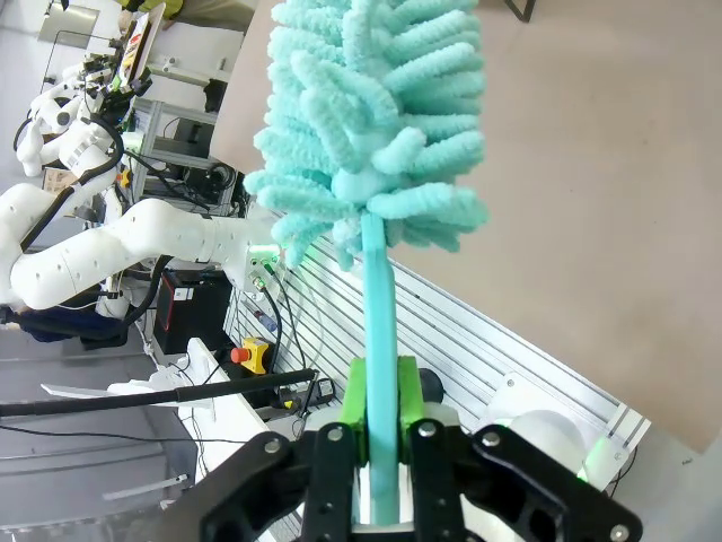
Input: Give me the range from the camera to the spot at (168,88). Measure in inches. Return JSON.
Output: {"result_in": 100.0}
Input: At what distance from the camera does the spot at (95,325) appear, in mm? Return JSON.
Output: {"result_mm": 2154}
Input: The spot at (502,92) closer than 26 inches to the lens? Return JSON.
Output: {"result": true}
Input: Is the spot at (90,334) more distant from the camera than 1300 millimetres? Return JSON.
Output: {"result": true}
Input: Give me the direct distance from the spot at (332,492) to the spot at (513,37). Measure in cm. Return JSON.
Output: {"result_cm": 53.4}
